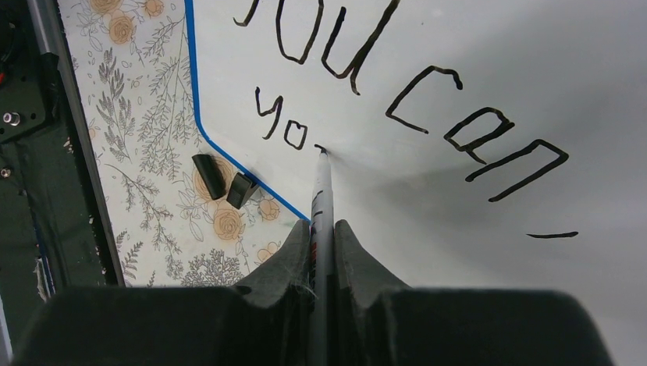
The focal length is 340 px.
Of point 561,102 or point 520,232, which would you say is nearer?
point 561,102

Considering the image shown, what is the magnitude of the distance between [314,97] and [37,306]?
0.350 metres

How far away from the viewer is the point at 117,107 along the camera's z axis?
31.9 cm

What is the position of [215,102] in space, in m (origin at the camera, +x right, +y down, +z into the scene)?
(-0.073, -0.055, 0.230)

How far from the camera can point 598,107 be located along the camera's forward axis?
10.4 centimetres

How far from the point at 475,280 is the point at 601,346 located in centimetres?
16.8

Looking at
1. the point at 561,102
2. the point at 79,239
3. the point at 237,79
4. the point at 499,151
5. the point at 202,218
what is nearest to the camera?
the point at 561,102

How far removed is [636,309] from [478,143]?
95 millimetres

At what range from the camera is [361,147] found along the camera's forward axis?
0.175 m

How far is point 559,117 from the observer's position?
0.112 m

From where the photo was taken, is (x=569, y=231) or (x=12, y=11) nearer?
(x=569, y=231)

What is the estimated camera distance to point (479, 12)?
0.107 metres

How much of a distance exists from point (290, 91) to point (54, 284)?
318mm

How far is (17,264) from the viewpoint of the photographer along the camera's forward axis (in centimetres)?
33.1

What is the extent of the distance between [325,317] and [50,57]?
0.403m

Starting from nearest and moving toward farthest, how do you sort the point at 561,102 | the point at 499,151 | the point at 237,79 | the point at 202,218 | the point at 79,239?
the point at 561,102
the point at 499,151
the point at 237,79
the point at 202,218
the point at 79,239

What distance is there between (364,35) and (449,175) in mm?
72

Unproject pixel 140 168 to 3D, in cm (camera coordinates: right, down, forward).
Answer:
(-17.0, -1.3, 31.1)

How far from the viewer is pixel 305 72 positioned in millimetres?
167

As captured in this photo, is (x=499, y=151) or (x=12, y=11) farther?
(x=12, y=11)

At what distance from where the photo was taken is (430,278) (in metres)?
0.205

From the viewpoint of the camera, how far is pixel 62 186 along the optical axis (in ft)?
1.072

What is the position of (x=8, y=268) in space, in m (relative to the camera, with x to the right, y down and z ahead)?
(-0.313, 0.085, 0.333)
